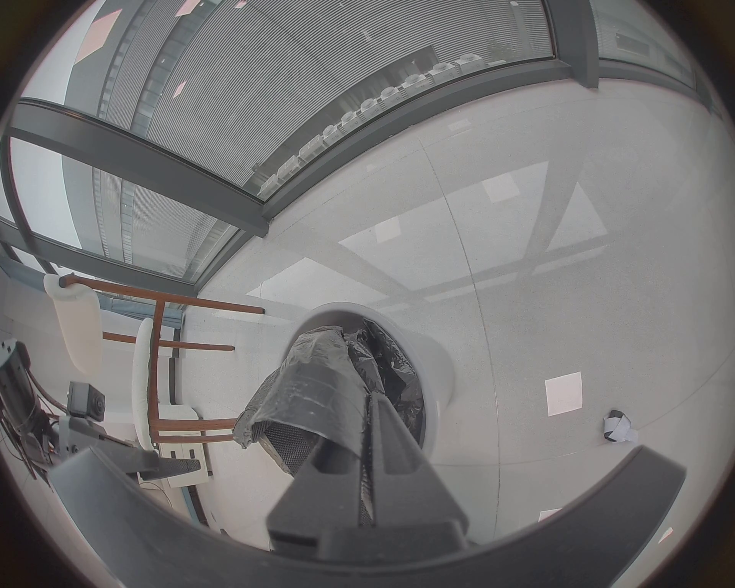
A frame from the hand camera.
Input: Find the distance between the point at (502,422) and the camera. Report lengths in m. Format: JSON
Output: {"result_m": 0.266}
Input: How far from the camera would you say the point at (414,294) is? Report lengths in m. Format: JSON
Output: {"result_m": 0.424}
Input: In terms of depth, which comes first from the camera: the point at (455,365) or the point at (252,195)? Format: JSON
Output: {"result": "point at (455,365)"}
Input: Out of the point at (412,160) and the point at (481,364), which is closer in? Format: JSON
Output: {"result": "point at (481,364)"}
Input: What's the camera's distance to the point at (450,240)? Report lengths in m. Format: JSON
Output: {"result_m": 0.400}
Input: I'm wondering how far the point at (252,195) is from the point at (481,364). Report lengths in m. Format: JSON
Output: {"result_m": 1.089}
